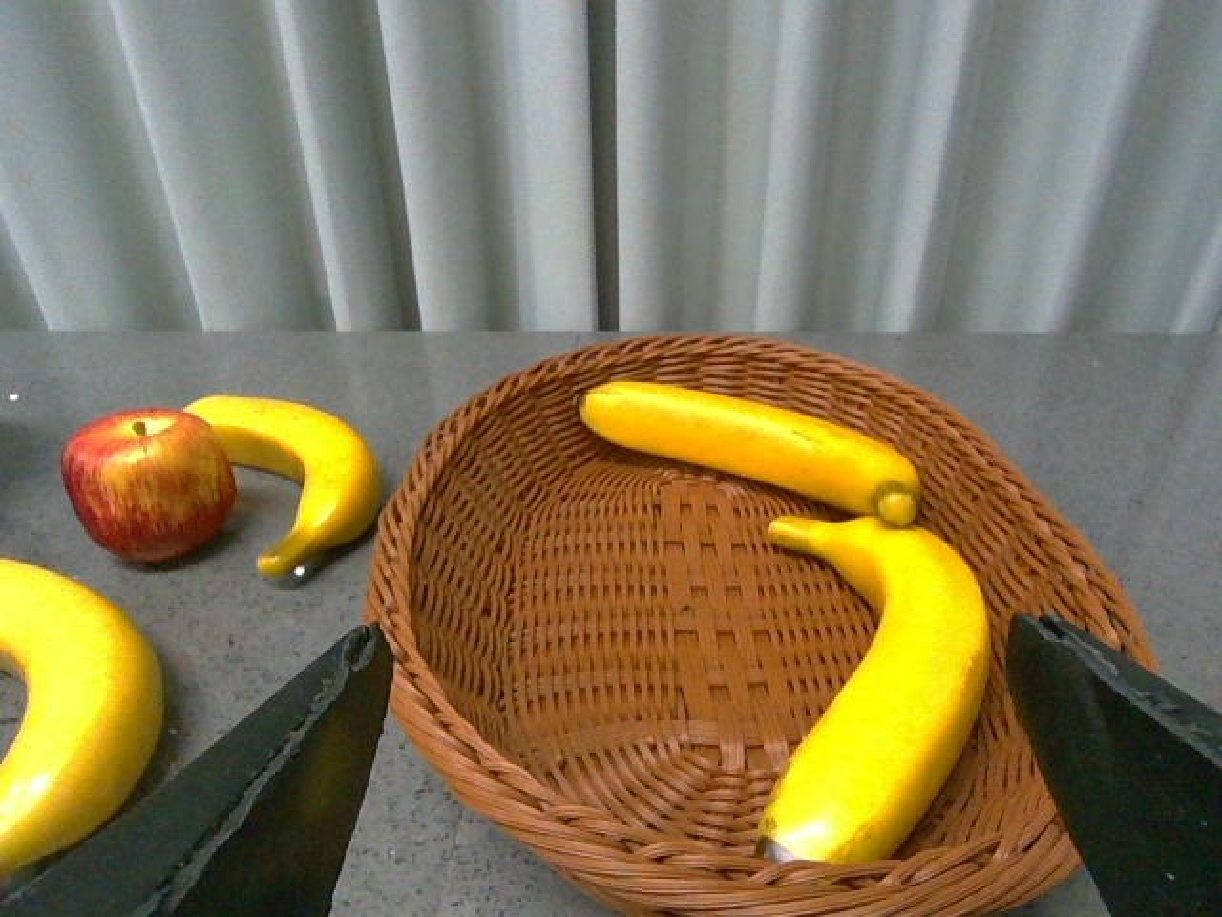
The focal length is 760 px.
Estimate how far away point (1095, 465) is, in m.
0.452
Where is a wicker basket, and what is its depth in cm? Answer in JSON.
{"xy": [617, 663], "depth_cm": 29.7}
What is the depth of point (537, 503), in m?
0.394
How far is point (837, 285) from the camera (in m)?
0.669
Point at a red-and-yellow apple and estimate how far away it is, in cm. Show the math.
Location: (149, 488)
Edges: (116, 413), (186, 553)
Span in the image = √((186 - 116)² + (553 - 413)²) = 157 px
Actual span ≈ 7.3 cm
Depth = focal length · actual span / span in the image = 760 · 7.3 / 157 = 35.3 cm
